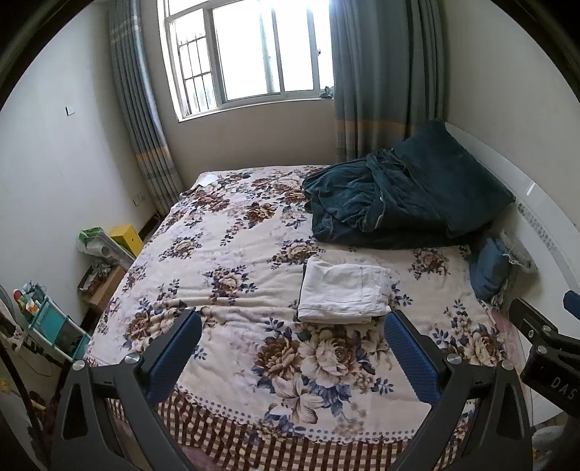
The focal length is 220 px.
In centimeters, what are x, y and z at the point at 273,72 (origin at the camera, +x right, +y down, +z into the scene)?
(-14.6, -137.2, 138.3)

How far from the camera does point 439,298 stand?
0.682 m

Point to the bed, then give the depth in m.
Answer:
(232, 254), 0.950 m

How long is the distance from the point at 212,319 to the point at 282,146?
1462mm

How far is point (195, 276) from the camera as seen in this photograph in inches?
34.09

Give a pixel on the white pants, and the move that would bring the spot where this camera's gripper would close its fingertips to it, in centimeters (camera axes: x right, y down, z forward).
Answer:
(344, 294), offset (16.9, 12.0, 56.1)

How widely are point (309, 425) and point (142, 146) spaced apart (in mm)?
2333

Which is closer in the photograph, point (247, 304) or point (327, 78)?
point (247, 304)

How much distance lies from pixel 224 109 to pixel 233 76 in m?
0.313

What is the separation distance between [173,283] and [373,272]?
2.584 feet

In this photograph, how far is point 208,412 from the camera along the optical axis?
18.32 inches

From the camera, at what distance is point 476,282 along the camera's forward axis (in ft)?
2.218

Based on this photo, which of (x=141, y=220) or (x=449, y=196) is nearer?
(x=449, y=196)

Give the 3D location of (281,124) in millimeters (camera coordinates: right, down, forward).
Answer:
(-79, -947, 1581)

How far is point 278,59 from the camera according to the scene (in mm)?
1275

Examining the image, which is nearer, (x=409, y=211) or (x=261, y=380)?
(x=261, y=380)

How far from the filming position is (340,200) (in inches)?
40.31

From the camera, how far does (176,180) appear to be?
1917 mm

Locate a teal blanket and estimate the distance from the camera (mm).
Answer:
(399, 203), 859 mm

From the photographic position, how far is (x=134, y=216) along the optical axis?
185.0 centimetres
